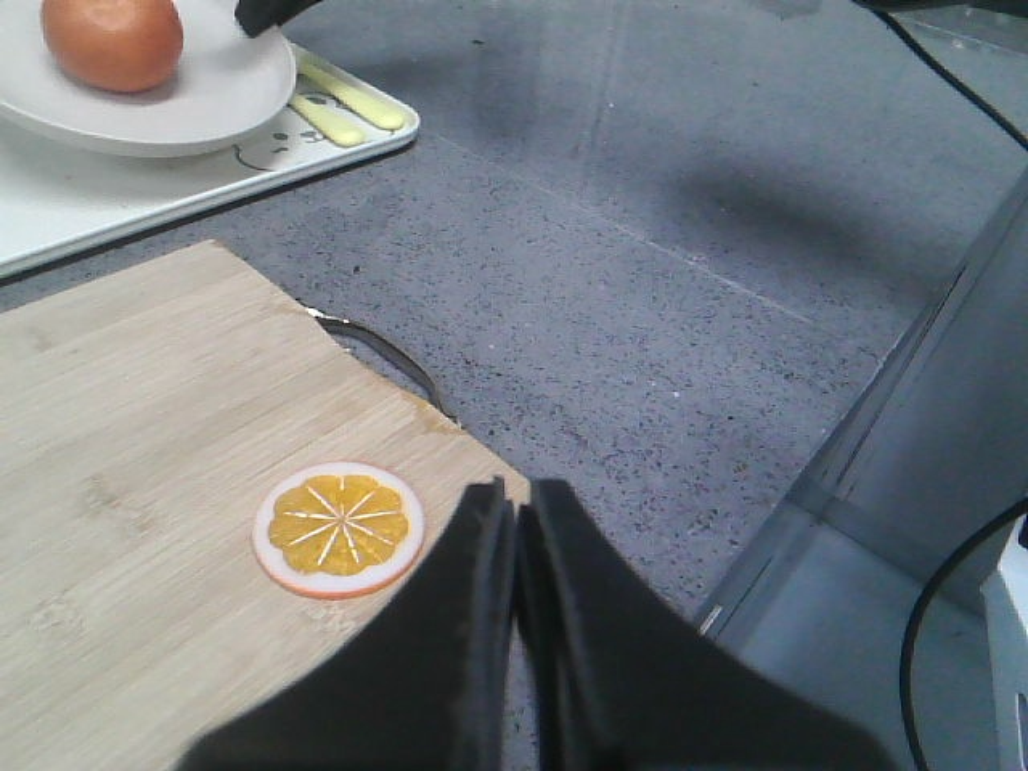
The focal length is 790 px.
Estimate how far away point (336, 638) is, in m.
0.25
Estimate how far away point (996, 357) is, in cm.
100.4
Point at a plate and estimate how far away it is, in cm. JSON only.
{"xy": [233, 81], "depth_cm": 50.4}
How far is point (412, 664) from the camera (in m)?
0.07
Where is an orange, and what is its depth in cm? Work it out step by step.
Location: (341, 526)
Edge pixels: (254, 530), (423, 530)
Size in the image = 423 - 254 = 169 px
Actual size ≈ 5.7 cm
Distance = focal length · actual size / size in the image = 790 · 5.7 / 169 = 26.6 cm
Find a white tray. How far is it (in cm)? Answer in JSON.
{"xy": [69, 199], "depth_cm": 43.9}
